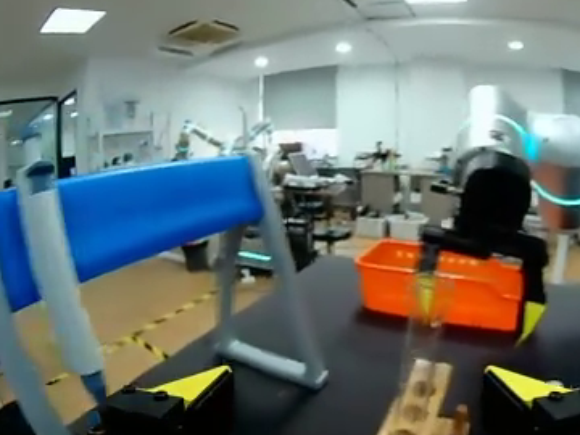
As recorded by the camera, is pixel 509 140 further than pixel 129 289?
No

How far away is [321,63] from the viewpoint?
533.9 centimetres

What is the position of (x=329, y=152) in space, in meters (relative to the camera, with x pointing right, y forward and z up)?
(0.653, 5.766, 1.118)

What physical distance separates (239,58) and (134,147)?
2.024 meters

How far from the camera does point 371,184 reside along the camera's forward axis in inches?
158.39

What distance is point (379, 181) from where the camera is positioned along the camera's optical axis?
13.043ft

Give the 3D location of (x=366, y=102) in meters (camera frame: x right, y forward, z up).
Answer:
(1.184, 5.273, 1.898)

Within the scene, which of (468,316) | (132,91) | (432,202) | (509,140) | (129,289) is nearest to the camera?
(509,140)

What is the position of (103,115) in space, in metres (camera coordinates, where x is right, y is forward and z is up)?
(-2.589, 4.045, 1.411)

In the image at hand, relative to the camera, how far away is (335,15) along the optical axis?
3.445m

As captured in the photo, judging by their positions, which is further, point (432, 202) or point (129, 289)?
point (432, 202)

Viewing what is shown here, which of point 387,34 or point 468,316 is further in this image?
point 387,34

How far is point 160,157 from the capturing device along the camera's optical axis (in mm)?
4850

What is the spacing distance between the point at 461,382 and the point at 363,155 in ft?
14.021

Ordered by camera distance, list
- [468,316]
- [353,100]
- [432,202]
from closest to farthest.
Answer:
[468,316]
[432,202]
[353,100]

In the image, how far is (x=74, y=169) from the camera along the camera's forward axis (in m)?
4.562

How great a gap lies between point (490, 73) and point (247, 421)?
543.9 cm

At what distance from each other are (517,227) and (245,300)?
224.4cm

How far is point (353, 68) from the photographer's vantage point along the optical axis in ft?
17.300

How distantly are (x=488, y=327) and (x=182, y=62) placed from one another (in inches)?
215.31

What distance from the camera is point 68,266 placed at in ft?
0.524

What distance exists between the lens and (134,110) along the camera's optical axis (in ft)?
14.321

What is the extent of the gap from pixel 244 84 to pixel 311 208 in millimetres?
3879
